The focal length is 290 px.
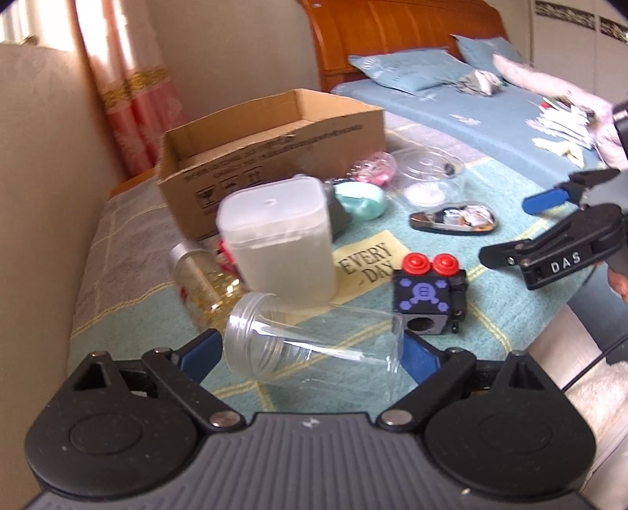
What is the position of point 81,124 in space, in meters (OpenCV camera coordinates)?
(-0.478, -0.290, 0.417)

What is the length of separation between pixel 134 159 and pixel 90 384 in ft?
2.480

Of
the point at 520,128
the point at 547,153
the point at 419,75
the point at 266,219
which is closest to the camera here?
the point at 266,219

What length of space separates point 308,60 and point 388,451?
64.30 inches

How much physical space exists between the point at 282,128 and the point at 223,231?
0.382 meters

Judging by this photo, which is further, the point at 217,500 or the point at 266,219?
the point at 266,219

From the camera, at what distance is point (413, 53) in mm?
1185

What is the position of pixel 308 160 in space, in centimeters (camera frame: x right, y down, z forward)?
(-0.2, -10.8, 29.1)

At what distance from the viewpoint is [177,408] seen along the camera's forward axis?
0.061m

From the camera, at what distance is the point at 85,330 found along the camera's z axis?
0.227m

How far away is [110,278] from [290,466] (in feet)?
1.028

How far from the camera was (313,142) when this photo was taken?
0.281m

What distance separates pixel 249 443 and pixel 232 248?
0.132 meters

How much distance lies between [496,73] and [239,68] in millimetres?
1487

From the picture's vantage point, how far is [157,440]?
0.049m

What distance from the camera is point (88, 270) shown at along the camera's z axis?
296 millimetres

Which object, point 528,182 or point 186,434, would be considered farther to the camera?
point 528,182

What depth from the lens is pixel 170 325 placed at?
21.8cm

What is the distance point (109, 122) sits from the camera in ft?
1.934

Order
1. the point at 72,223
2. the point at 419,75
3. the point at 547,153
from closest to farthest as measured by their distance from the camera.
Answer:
the point at 72,223
the point at 547,153
the point at 419,75

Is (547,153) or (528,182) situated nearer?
(528,182)

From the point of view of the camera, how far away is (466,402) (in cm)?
6.0

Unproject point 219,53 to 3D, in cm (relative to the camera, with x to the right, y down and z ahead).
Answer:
(-42.9, -98.9, 106.4)
